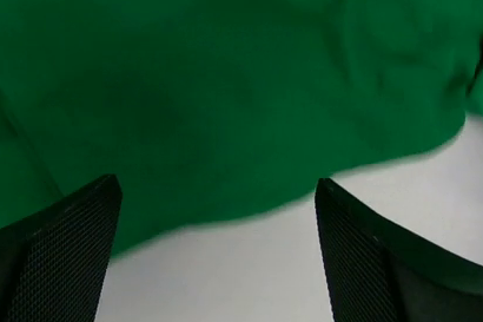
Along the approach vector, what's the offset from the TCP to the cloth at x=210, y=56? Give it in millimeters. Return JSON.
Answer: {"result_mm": 96}
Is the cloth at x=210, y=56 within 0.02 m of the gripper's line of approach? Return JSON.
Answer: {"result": false}
